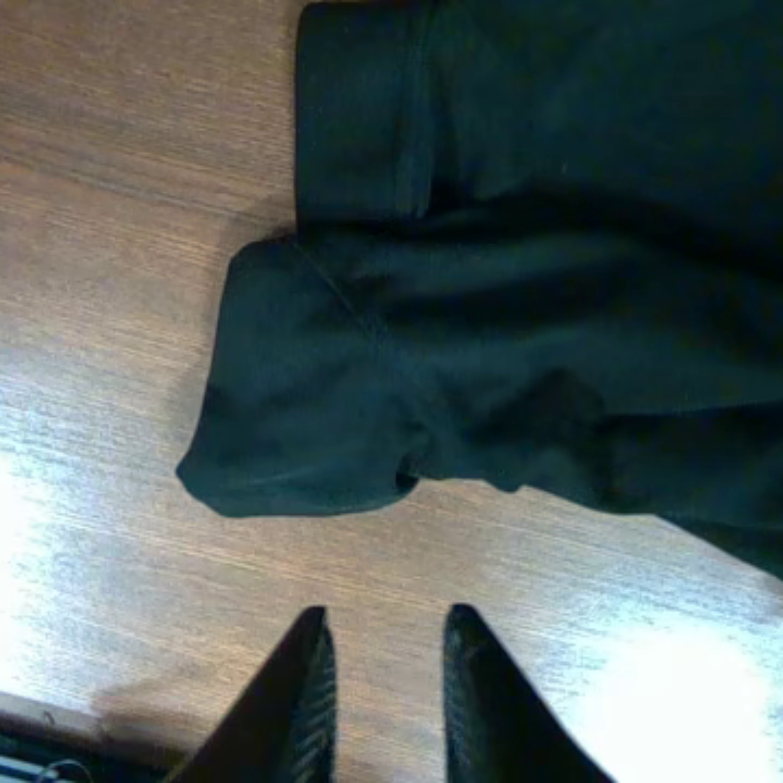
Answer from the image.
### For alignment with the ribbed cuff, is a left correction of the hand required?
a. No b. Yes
b.

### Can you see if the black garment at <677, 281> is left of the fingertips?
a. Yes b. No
b.

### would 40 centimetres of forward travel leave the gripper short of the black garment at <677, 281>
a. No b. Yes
a.

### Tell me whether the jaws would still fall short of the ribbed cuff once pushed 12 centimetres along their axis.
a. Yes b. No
a.

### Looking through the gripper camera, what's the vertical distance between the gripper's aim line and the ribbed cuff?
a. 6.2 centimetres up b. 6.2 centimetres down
a.

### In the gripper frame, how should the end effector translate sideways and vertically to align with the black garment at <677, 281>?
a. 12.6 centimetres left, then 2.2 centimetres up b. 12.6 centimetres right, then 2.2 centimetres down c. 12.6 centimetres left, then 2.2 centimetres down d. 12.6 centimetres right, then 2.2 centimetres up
b.

